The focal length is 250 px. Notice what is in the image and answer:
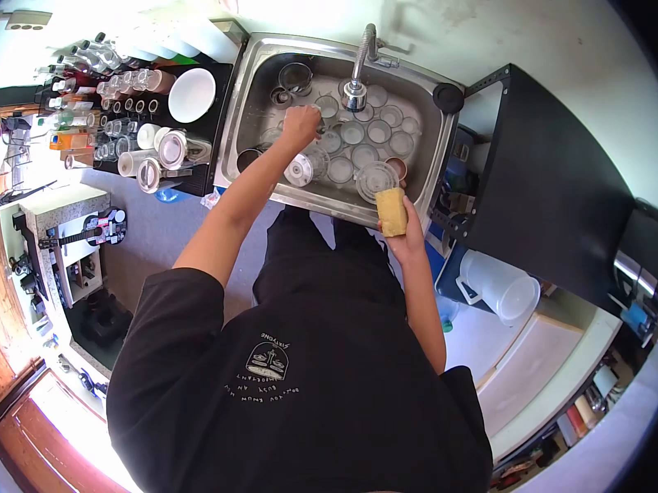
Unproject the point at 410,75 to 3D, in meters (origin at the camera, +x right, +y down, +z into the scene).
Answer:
(0.234, -0.463, 0.552)

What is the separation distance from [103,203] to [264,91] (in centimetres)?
184.8

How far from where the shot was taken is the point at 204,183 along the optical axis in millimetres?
659

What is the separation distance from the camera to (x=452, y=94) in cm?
54.3

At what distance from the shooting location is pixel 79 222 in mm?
1185

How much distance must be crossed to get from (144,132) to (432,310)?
88.8 centimetres

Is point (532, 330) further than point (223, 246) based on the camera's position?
Yes

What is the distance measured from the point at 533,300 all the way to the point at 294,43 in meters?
0.934

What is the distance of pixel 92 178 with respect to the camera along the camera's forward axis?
1.543 metres

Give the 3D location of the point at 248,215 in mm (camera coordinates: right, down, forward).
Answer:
(-122, -47, 370)

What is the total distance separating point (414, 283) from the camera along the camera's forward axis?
489 millimetres

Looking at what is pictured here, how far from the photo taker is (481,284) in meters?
0.595

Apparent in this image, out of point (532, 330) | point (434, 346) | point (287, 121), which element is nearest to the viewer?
point (434, 346)

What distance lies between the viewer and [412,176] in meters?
0.747

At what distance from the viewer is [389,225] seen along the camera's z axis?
55.8 centimetres

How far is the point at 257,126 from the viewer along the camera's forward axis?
740 millimetres

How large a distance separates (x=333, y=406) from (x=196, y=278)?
200mm

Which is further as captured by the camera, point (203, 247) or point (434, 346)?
point (434, 346)

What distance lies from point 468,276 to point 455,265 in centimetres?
6.5

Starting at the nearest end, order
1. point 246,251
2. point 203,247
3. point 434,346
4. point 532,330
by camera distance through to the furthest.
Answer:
1. point 203,247
2. point 434,346
3. point 532,330
4. point 246,251

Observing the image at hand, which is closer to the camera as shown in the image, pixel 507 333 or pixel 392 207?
pixel 392 207

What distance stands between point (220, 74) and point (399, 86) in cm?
51.1

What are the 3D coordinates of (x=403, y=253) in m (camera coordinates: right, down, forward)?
(0.159, 0.015, 0.526)
